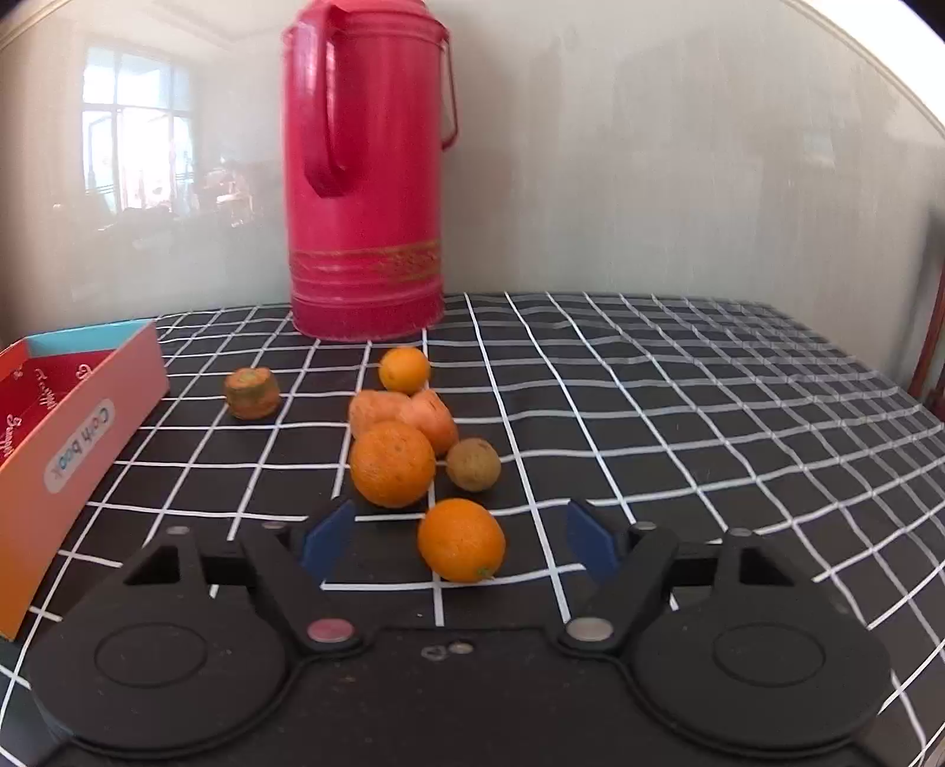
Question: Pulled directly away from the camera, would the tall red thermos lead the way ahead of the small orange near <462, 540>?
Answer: yes

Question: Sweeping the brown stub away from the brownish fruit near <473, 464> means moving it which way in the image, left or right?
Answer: left

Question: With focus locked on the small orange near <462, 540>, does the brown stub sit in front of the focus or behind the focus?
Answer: behind the focus

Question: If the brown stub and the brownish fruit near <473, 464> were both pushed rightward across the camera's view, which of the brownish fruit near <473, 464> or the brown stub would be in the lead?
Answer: the brownish fruit

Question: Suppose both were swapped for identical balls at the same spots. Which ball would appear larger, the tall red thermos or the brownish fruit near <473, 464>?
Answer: the brownish fruit

